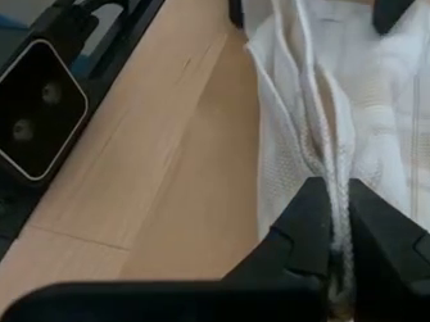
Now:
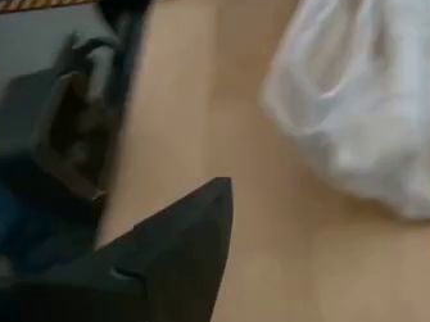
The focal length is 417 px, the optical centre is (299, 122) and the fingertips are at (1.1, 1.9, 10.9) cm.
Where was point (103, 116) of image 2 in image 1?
[73, 91]
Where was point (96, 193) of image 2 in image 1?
[44, 172]
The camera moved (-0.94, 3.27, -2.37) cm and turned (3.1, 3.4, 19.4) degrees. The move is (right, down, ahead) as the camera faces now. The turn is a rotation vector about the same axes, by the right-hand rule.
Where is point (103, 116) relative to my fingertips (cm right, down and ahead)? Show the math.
Match in image 1: (73, 91)
Lens distortion: small
Without the rotation = (73, 91) rotated by (-3.1, -3.4, -19.4) degrees = (46, 196)
Shift in y = 196 - 116 = 80 px
Pixels from centre = 196 - 122 = 74 px
Depth = (focal length * move down - pixels from centre * move ahead) / shift = (417 * 3.27 - 74 * (-2.37)) / 80 = (1363.59 - (-175.38)) / 80 = 1538.97 / 80 = 19.2 cm
Right of the camera = (x - centre x) * depth / focal length = (103 - 299) * 19.2 / 417 = -9.0 cm
Down from the camera = (y - centre y) * depth / focal length = (116 - 122) * 19.2 / 417 = -0.3 cm
Offset = (right, down, depth) - fingertips = (-9.0, -0.3, 19.2) - (1.1, 1.9, 10.9) = (-10.1, -2.2, 8.3) cm
Would the fingertips close on that exact spot? no
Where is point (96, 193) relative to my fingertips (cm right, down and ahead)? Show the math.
Match in image 1: (44, 172)
Lens distortion: small
Without the rotation = (44, 172) rotated by (-3.1, -3.4, -19.4) degrees = (42, 288)
Shift in y = 288 - 193 = 95 px
Pixels from centre = 288 - 122 = 166 px
Depth = (focal length * move down - pixels from centre * move ahead) / shift = (417 * 3.27 - 166 * (-2.37)) / 95 = (1363.59 - (-393.42)) / 95 = 1757.01 / 95 = 18.5 cm
Right of the camera = (x - centre x) * depth / focal length = (96 - 299) * 18.5 / 417 = -9.0 cm
Down from the camera = (y - centre y) * depth / focal length = (193 - 122) * 18.5 / 417 = 3.1 cm
Offset = (right, down, depth) - fingertips = (-9.0, 3.1, 18.5) - (1.1, 1.9, 10.9) = (-10.1, 1.2, 7.6) cm
Would the fingertips close on that exact spot? no
